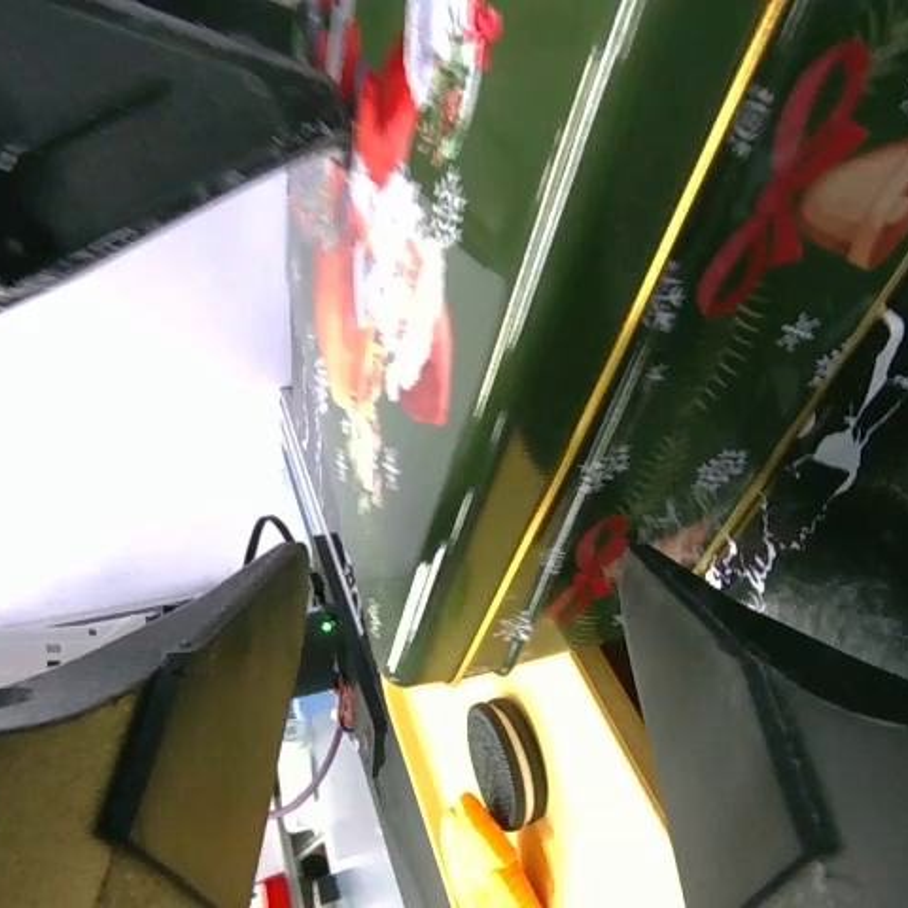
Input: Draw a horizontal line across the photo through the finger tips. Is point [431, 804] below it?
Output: Yes.
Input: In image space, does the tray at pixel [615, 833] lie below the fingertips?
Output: Yes.
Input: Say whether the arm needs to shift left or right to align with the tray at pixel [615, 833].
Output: Going by the photo, right.
